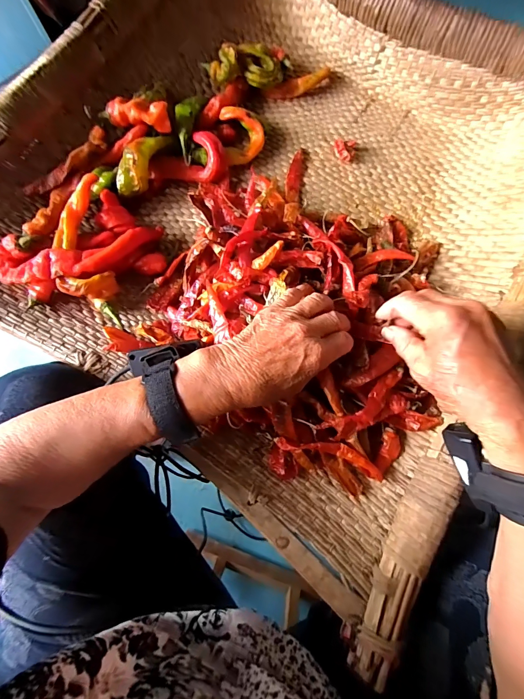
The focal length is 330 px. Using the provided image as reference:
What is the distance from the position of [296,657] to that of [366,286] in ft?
1.142

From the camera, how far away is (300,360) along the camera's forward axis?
26.6 centimetres

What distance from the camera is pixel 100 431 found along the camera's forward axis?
242 millimetres

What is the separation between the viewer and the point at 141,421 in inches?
9.78

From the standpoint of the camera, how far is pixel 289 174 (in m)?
0.441

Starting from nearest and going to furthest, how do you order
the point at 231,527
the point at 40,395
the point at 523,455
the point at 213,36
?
1. the point at 523,455
2. the point at 40,395
3. the point at 213,36
4. the point at 231,527

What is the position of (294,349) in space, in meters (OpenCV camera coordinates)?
(0.026, 0.000, 0.266)

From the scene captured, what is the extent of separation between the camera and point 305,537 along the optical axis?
32.3 cm

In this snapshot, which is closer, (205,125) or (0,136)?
(0,136)

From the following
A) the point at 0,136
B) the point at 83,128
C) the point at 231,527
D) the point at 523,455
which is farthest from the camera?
the point at 231,527

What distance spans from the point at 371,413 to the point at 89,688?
28.3 centimetres

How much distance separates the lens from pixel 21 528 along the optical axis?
9.95 inches

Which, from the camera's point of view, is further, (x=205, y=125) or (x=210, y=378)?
(x=205, y=125)

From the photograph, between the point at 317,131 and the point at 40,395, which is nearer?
the point at 40,395

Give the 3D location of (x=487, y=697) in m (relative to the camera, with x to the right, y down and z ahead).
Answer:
(0.171, 0.263, 0.251)

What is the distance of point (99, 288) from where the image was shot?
1.189 feet

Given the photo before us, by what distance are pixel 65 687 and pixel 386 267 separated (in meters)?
0.434

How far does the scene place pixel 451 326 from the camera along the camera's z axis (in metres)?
0.235

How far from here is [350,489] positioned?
33.5 cm

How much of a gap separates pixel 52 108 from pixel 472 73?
1.669 ft

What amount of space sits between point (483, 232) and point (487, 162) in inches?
5.05

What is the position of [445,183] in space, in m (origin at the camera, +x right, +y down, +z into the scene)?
(0.251, -0.226, 0.453)

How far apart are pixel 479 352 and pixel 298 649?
300 mm
